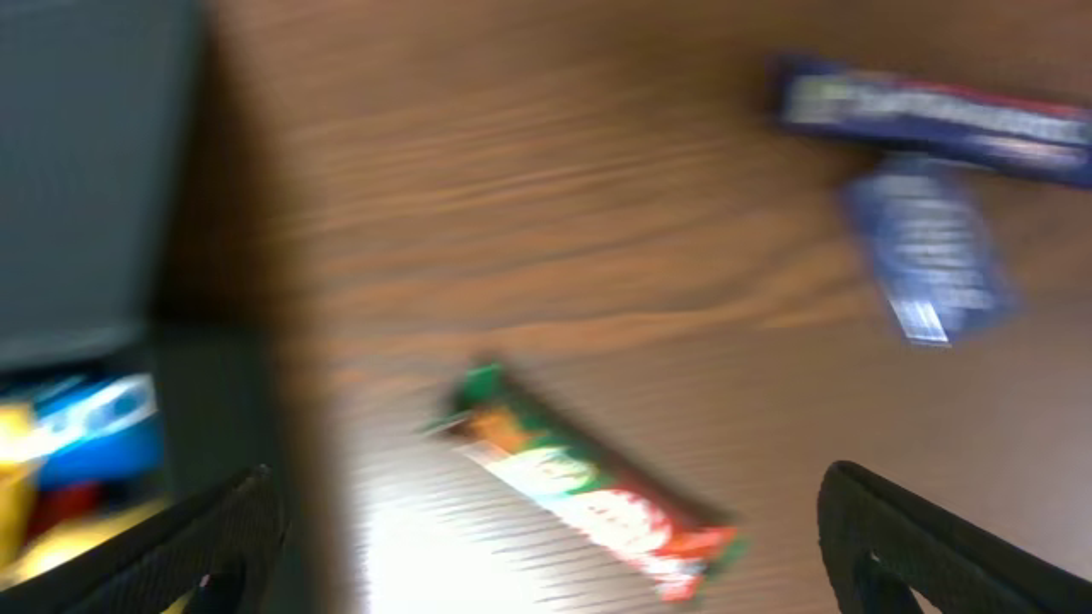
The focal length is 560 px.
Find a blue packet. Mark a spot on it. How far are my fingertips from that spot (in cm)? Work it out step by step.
Where the fingertips would meet: at (539, 508), depth ≈ 9.5 cm
Blue packet: at (1021, 137), depth ≈ 23.1 cm
Ahead = object depth - fingertip depth = 23.1 - 9.5 = 13.6 cm
Right of the fingertips ≈ 20.3 cm
Down from the fingertips ≈ -10.5 cm
Total distance = sqrt(ahead^2 + right^2 + down^2) = sqrt(13.6^2 + 20.3^2 + (-10.5)^2) = 26.6 cm
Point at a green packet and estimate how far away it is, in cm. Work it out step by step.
Location: (661, 531)
Edge pixels: (460, 388), (716, 573)
Apparent size = sqrt((716 - 460)^2 + (573 - 388)^2) = 316 px
Actual size ≈ 14.7 cm
Depth = focal length * actual size / apparent size = 560 * 14.7 / 316 = 26.1 cm
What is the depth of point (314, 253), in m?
0.26
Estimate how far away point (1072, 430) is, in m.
0.25
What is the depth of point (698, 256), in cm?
25.6
